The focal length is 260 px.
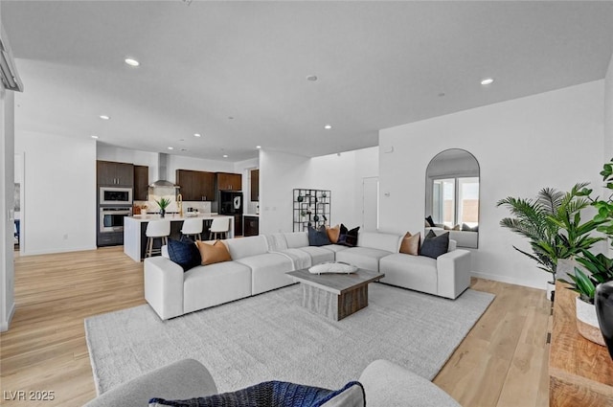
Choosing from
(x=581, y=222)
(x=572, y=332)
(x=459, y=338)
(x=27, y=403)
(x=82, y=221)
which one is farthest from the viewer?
(x=82, y=221)

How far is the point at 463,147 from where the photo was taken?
174 inches

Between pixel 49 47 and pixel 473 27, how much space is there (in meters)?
3.91

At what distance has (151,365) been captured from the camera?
6.49 feet

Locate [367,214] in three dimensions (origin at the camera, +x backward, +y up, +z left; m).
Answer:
(-9.34, -0.37, -2.14)

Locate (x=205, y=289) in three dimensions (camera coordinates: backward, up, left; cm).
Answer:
(-295, -96, 112)

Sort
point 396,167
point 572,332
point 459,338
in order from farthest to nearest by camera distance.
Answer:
point 396,167 > point 459,338 > point 572,332

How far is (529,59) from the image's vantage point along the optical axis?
280cm

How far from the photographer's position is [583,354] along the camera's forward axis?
3.00ft

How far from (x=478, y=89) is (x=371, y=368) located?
12.5 feet

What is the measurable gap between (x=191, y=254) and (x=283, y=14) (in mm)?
2654

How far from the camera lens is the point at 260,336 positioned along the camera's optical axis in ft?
7.87

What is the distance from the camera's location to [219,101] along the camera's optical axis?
3.93m

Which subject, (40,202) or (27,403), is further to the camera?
(40,202)

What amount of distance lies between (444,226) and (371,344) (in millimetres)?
3102

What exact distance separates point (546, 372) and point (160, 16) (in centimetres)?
404

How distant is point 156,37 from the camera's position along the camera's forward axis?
241 centimetres

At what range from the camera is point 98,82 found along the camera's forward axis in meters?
3.31

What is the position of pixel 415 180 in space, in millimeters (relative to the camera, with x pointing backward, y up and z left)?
(-4980, 432, -2043)

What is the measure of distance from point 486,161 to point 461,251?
158 cm

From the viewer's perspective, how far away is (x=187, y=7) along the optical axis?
2027 millimetres

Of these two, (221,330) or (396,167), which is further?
(396,167)

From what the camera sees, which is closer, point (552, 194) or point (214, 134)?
point (552, 194)
